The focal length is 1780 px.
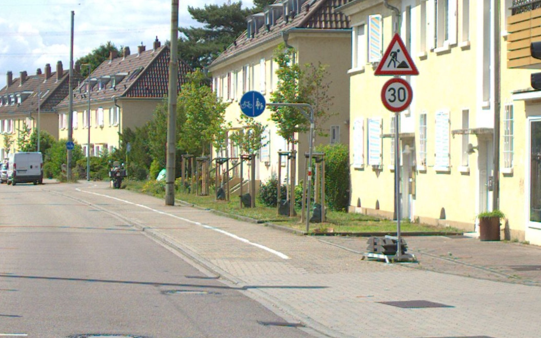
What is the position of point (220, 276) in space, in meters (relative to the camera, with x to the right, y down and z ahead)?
(-0.78, 1.67, 27.73)

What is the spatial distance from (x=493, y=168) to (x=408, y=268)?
11866mm

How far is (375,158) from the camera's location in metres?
53.6

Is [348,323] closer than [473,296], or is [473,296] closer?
[348,323]

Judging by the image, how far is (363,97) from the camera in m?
65.4

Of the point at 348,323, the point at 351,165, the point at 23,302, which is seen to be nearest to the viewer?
the point at 348,323

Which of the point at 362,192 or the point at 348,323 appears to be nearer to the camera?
the point at 348,323

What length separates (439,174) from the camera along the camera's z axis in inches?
1790

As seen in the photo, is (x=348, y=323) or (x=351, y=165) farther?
(x=351, y=165)

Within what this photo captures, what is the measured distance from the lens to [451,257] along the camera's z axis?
31931 mm

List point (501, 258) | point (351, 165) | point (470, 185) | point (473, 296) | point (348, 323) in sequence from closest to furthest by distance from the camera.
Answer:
point (348, 323)
point (473, 296)
point (501, 258)
point (470, 185)
point (351, 165)

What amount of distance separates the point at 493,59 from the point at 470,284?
631 inches

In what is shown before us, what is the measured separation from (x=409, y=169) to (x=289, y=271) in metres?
21.0

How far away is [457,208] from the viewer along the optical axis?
4359cm

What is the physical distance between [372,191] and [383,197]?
172cm

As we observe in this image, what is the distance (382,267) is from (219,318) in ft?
31.5

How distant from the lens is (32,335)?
668 inches

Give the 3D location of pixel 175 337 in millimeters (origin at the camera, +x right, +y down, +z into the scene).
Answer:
(-931, 1649, 17433)

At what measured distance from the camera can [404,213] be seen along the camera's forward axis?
4938cm

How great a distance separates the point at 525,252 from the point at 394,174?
17.6m

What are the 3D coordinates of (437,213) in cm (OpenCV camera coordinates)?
(427, 114, 4560)

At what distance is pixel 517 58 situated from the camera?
38.2 metres

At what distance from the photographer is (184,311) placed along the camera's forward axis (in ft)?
67.5
